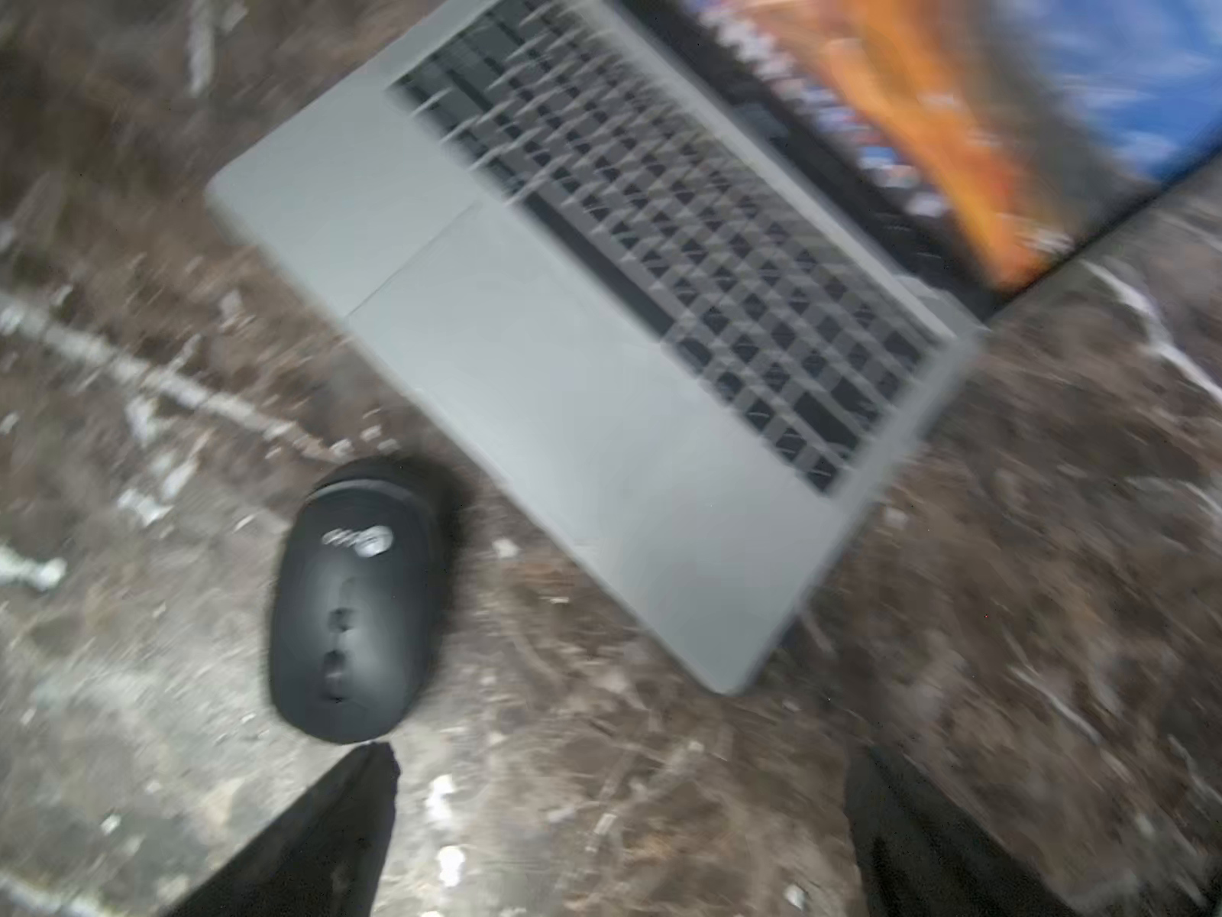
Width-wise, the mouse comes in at 6.0cm.
